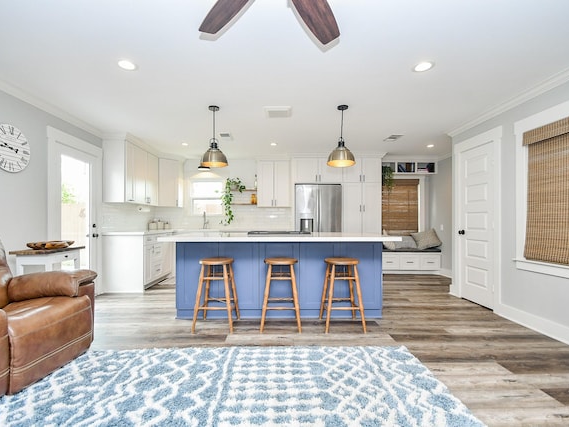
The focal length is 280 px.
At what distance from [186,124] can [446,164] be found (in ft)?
16.3

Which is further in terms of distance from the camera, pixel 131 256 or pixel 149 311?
pixel 131 256

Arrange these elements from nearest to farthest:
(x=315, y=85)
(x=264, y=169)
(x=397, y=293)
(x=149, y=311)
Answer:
(x=315, y=85)
(x=149, y=311)
(x=397, y=293)
(x=264, y=169)

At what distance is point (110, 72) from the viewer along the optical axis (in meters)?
2.48

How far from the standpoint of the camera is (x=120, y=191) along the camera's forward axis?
4232 millimetres

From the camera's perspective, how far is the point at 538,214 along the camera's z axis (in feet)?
9.07

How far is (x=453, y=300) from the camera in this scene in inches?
150

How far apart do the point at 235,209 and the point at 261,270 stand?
10.1 ft

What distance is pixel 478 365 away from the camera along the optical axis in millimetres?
2106

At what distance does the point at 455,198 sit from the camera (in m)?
4.01

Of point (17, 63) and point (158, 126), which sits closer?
point (17, 63)

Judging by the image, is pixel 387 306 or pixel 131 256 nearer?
pixel 387 306

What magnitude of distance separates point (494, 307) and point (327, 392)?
9.03 ft

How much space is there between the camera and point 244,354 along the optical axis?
2236 millimetres

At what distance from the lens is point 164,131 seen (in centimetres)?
419

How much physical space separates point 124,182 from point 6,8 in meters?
2.73

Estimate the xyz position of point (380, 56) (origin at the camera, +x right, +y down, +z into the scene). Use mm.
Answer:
(780, -1277, 2234)

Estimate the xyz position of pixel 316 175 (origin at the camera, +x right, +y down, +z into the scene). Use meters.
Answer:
(0.63, -0.75, 5.43)

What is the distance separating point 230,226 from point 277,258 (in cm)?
321

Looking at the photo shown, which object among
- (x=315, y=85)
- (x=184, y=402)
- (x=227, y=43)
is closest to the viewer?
(x=184, y=402)

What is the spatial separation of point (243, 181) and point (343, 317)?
3.76 metres

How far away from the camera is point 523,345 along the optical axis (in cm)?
245

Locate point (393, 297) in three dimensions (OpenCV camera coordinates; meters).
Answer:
(1.58, 1.22, 4.00)
